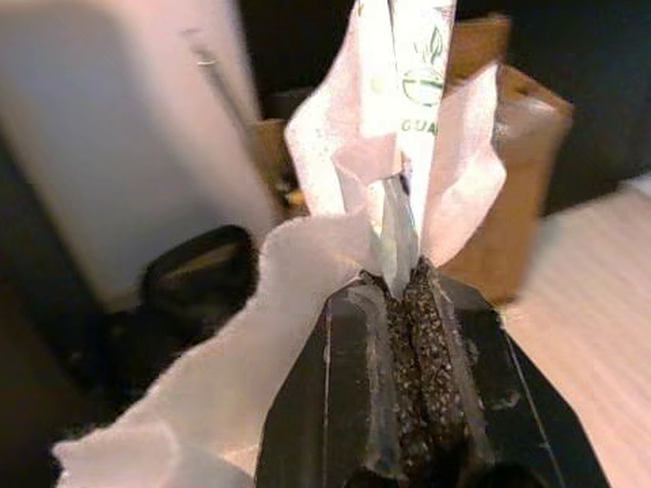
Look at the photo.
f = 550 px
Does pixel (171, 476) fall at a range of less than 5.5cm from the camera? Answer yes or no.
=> No.
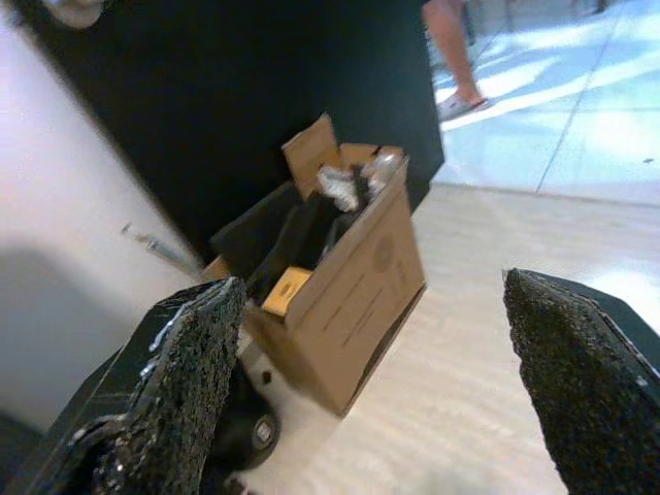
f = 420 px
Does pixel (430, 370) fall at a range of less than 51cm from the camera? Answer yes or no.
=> No.
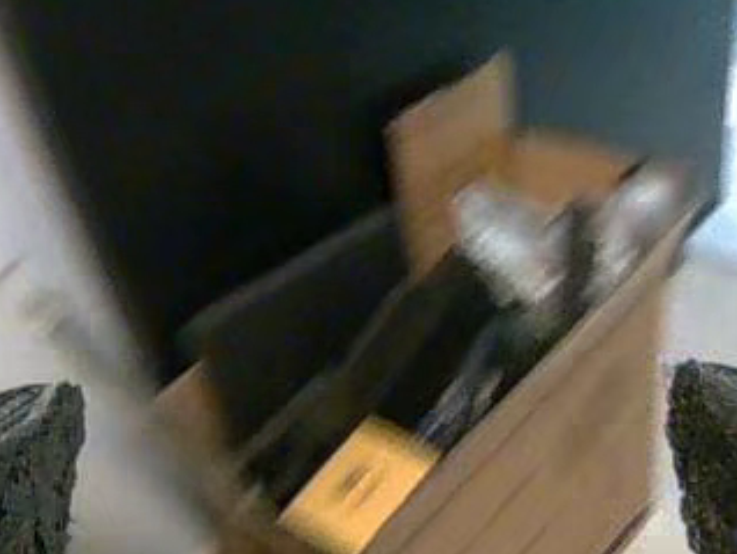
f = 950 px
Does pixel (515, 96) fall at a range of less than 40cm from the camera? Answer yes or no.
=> No.
